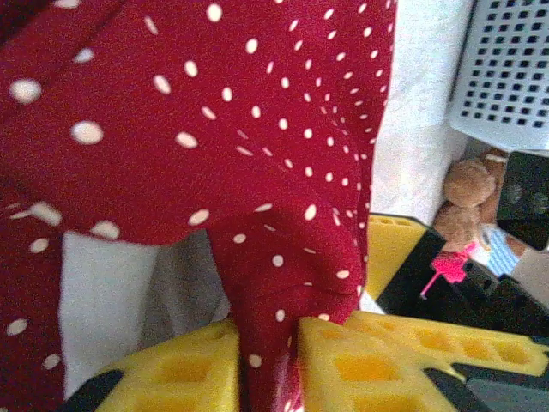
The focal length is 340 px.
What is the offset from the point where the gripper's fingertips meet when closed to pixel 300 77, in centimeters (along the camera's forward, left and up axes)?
(2.8, -1.0, 8.2)

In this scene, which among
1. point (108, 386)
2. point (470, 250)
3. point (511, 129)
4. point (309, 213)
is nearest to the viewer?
point (108, 386)

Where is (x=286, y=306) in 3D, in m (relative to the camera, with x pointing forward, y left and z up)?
(0.086, -0.004, -0.025)

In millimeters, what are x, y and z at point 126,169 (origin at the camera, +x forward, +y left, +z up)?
(61, 26, 7)

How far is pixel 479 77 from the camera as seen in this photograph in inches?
13.57

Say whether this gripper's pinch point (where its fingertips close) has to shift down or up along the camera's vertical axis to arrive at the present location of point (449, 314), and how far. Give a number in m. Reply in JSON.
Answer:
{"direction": "down", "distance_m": 0.024}

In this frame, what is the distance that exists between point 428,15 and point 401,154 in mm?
111

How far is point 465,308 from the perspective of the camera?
175mm

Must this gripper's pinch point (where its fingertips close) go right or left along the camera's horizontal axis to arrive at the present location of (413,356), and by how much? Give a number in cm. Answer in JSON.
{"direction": "right", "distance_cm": 2.8}

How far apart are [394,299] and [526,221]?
8.9 centimetres

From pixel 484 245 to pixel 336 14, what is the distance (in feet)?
1.67

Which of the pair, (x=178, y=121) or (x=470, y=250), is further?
(x=470, y=250)

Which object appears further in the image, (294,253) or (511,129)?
(511,129)

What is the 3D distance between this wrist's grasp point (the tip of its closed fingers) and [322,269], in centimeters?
2.3

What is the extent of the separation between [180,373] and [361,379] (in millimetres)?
38

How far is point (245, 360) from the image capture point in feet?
0.26

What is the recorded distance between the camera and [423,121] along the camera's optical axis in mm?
330

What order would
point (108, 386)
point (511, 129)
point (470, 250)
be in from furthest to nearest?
point (470, 250)
point (511, 129)
point (108, 386)

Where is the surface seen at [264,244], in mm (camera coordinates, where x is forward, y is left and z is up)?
(88, 1, -10)

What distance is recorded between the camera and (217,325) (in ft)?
0.27

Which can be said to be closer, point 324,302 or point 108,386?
point 108,386

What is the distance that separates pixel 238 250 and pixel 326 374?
0.04 metres

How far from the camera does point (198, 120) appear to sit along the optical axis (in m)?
0.07

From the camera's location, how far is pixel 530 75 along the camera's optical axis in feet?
1.02

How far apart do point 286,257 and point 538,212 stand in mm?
134

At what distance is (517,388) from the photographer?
9.0 cm

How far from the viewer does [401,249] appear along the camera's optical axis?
207 mm
